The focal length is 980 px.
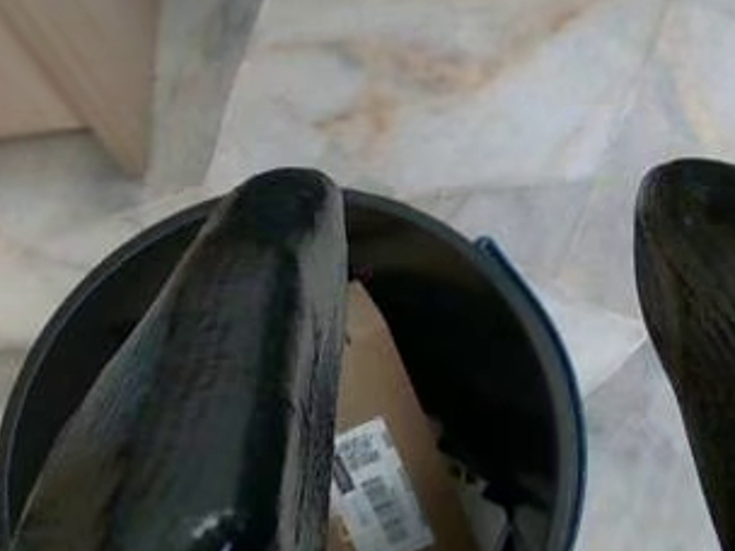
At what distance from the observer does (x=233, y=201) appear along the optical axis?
8.5 centimetres

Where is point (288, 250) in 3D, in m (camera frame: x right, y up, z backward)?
(-0.006, 0.002, -0.074)

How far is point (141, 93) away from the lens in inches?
35.66

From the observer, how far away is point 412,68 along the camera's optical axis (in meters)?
0.925

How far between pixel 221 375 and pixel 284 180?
31 mm

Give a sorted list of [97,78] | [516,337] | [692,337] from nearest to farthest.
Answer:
[692,337] < [516,337] < [97,78]

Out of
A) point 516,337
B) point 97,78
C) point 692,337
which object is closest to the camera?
point 692,337

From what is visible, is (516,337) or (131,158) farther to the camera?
(131,158)

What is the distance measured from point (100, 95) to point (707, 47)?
548mm

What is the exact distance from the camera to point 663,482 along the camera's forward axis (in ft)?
2.462

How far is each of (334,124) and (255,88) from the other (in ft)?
0.298

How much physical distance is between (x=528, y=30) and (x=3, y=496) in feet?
2.099

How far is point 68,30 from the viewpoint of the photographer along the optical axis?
2.493 ft

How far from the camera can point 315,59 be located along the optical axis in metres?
0.944

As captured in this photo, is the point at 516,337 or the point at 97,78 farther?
the point at 97,78

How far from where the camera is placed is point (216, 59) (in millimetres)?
958

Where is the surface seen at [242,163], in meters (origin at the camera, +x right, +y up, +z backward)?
(-0.115, 0.107, -0.910)

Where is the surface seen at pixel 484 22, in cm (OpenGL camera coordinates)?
(11.4, 24.8, -93.4)

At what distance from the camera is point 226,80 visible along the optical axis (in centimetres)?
94.7

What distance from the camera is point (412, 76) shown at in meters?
0.921

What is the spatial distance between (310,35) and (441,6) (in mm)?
132

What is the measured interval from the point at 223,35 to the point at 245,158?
143 millimetres

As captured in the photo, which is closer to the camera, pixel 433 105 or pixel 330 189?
pixel 330 189
